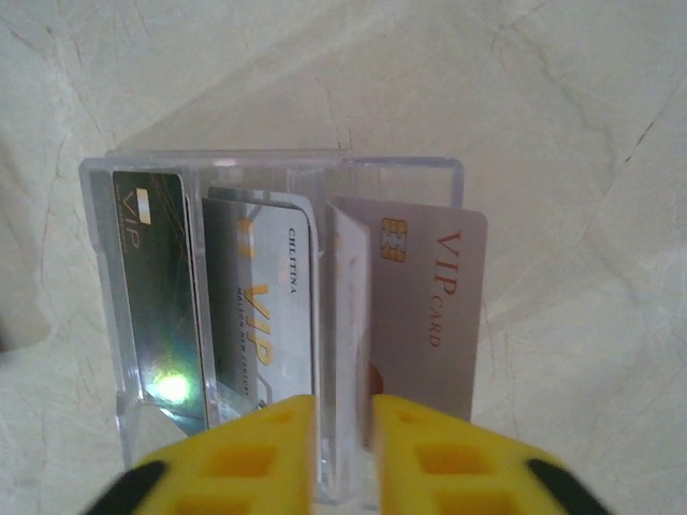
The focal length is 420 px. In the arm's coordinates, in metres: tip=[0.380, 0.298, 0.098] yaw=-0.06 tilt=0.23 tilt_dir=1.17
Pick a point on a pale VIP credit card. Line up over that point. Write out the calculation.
Pale VIP credit card: at (256, 241)
Spot straight below the gripper: (338, 370)
Gap right in the image ≈ -0.022 m
Gap up in the image ≈ 0.034 m
Image right, in the arm's axes = (cos(yaw), sin(yaw)) = (cos(-0.06), sin(-0.06)) = (0.998, -0.060)
Image up, in the arm's axes = (-sin(yaw), cos(yaw)) = (0.060, 0.998)
Move = gap right × image right + gap up × image up = -0.022 × (0.998, -0.060) + 0.034 × (0.060, 0.998) = (-0.020, 0.035) m
Goal = tip + move = (0.380, 0.298) + (-0.020, 0.035) = (0.360, 0.333) m
Distance to move = √((-0.020)² + 0.035²) = 0.040 m
Already lined up (within 0.02 m)? 0.040 ≥ 0.02, so no
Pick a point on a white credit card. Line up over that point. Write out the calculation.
White credit card: at (427, 249)
Spot straight below the gripper: (338, 370)
Gap right in the image ≈ 0.020 m
Gap up in the image ≈ 0.035 m
Image right, in the arm's axes = (cos(yaw), sin(yaw)) = (cos(-0.06), sin(-0.06)) = (0.998, -0.060)
Image up, in the arm's axes = (-sin(yaw), cos(yaw)) = (0.060, 0.998)
Move = gap right × image right + gap up × image up = 0.020 × (0.998, -0.060) + 0.035 × (0.060, 0.998) = (0.022, 0.034) m
Goal = tip + move = (0.380, 0.298) + (0.022, 0.034) = (0.402, 0.332) m
Distance to move = √(0.022² + 0.034²) = 0.040 m
Already lined up (within 0.02 m)? 0.040 ≥ 0.02, so no
